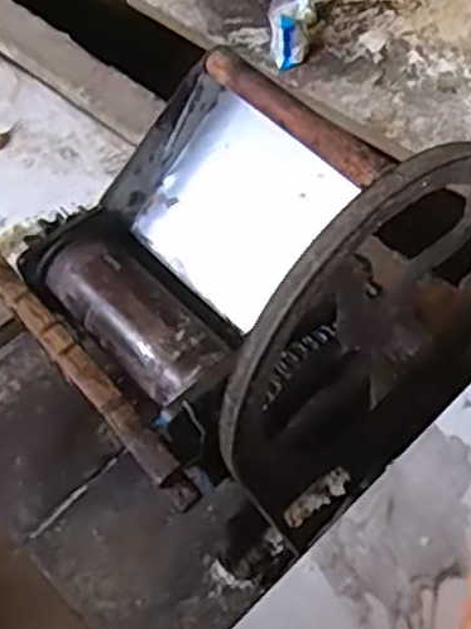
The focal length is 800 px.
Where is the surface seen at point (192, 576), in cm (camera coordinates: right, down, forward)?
(-3.1, 20.2, 66.7)

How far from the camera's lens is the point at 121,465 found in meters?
0.741

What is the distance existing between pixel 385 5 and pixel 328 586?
34.91 inches

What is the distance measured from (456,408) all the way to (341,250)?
0.139 metres

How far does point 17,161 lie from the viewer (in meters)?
1.010

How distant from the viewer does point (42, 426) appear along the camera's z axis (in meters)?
0.762

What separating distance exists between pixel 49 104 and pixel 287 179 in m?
0.588

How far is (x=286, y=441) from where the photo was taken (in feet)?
1.709

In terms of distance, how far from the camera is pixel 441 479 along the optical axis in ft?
1.486

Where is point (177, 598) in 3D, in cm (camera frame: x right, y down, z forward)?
(-4.2, 21.6, 66.2)

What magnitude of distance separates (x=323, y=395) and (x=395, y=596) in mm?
137

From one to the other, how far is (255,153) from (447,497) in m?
0.279

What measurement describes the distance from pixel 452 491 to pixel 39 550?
1.306 ft

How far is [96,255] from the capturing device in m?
0.560

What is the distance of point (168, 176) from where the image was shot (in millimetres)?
590

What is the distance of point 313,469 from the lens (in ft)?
2.180

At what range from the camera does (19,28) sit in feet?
3.879

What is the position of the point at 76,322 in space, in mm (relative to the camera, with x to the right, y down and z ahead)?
(-111, 4, 585)
